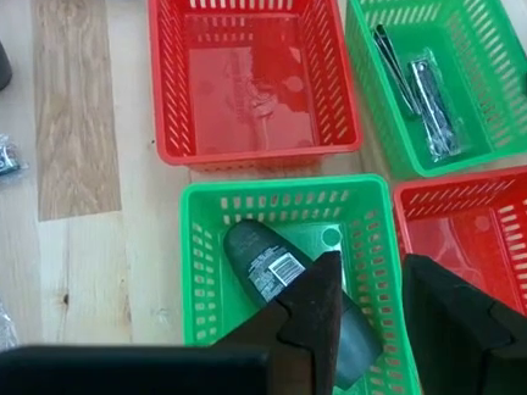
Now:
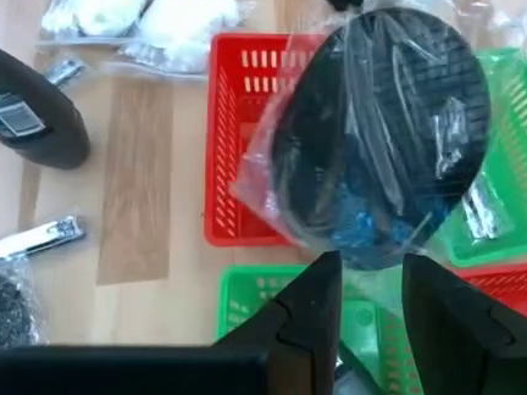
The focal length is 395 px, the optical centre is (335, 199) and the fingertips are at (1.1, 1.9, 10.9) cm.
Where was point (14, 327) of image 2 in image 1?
out of view
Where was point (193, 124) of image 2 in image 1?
[133, 45]
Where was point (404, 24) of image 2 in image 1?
out of view
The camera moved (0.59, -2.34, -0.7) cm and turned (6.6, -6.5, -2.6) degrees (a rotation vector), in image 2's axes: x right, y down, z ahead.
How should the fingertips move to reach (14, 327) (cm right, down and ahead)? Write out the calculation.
Match in image 1: out of view, so can't triangulate
Depth ≈ 23.7 cm
Right of the camera ≈ -19.5 cm
Down from the camera ≈ 7.8 cm
From the fingertips = (right, down, depth) - fingertips = (-19.5, 7.8, 23.7) - (1.1, 1.9, 10.9) = (-20.6, 5.9, 12.8) cm
Would the fingertips close on that exact spot? no
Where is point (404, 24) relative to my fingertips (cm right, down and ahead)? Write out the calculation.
Match in image 1: out of view, so can't triangulate
Depth ≈ 11.9 cm
Right of the camera = (x - centre x) · depth / focal length = (404 - 335) · 11.9 / 395 = 2.1 cm
Down from the camera = (y - centre y) · depth / focal length = (24 - 199) · 11.9 / 395 = -5.3 cm
From the fingertips = (right, down, depth) - fingertips = (2.1, -5.3, 11.9) - (1.1, 1.9, 10.9) = (1.0, -7.2, 1.0) cm
Would the fingertips close on that exact spot? no
